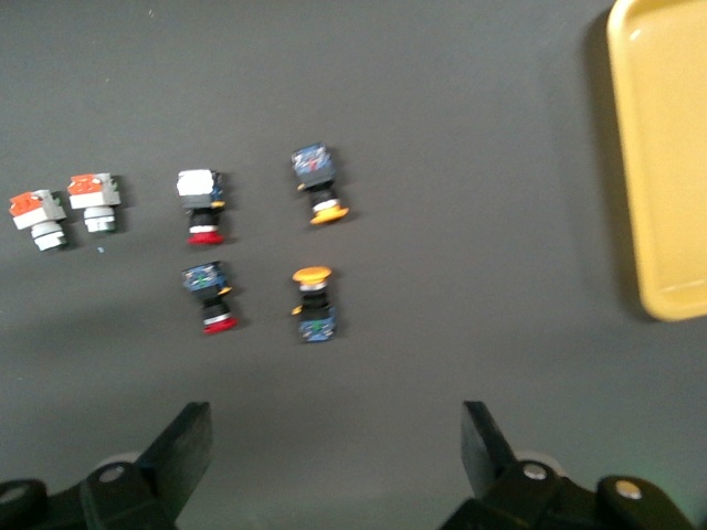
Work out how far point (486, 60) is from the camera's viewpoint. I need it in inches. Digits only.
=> 17.0
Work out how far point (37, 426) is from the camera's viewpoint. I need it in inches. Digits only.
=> 21.2
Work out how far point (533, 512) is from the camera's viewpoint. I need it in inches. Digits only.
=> 3.5
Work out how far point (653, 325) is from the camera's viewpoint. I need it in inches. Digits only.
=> 18.6
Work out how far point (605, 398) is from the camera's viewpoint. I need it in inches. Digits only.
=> 19.3
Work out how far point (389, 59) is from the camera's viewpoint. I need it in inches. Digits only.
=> 17.2
